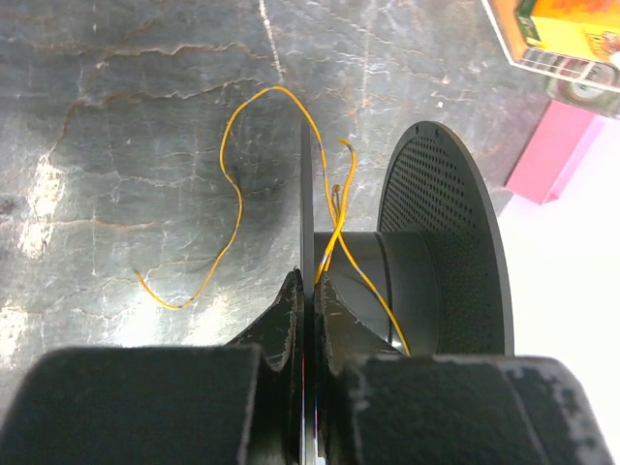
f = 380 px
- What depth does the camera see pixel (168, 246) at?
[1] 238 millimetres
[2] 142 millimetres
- [1]
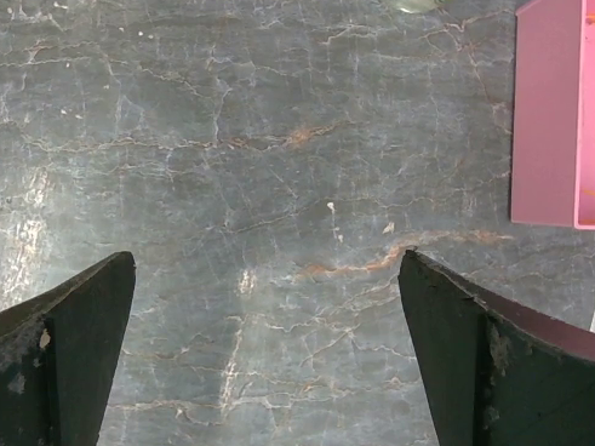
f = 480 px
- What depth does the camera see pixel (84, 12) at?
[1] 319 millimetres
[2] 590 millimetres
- [1]
